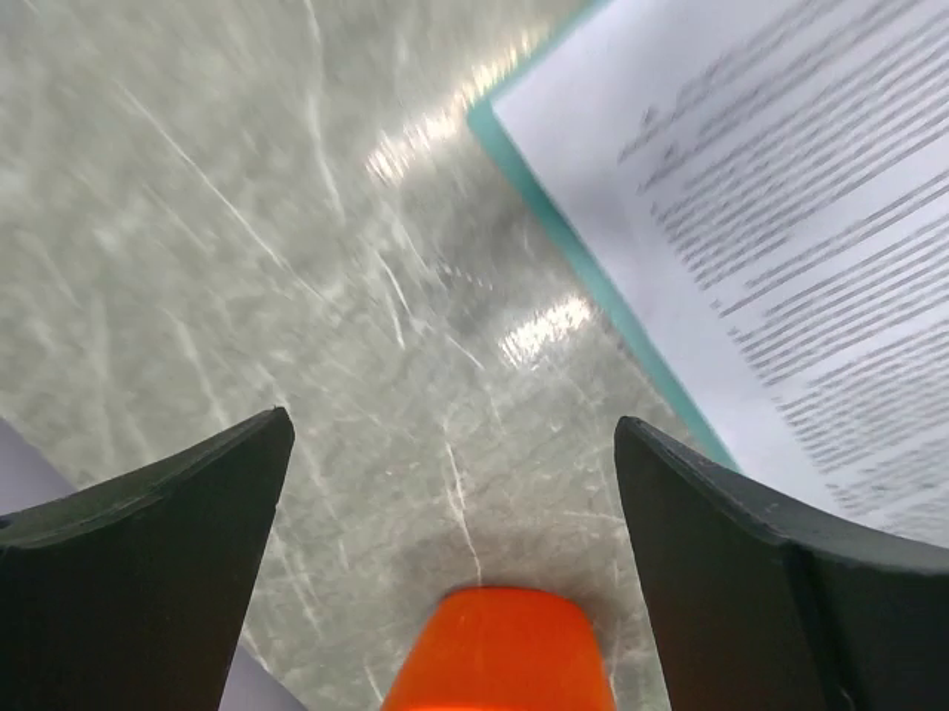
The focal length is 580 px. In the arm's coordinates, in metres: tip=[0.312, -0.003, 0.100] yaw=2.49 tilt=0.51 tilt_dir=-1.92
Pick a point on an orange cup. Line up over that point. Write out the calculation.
Orange cup: pixel (497, 652)
Where the gripper would land: (497, 320)
Offset right in the image ≈ 0.009 m
Offset up in the image ≈ -0.135 m
Image right, in the arm's axes = (cos(yaw), sin(yaw)) = (cos(2.49), sin(2.49)) = (-0.795, 0.606)
Image up, in the arm's axes = (-sin(yaw), cos(yaw)) = (-0.606, -0.795)
Move = offset right × image right + offset up × image up = 0.009 × (-0.795, 0.606) + (-0.135) × (-0.606, -0.795) = (0.075, 0.113) m
Target = tip + move = (0.312, -0.003) + (0.075, 0.113) = (0.387, 0.110) m
Distance to move = √(0.075² + 0.113²) = 0.136 m
Already lined up (within 0.02 m)? 0.136 ≥ 0.02, so no
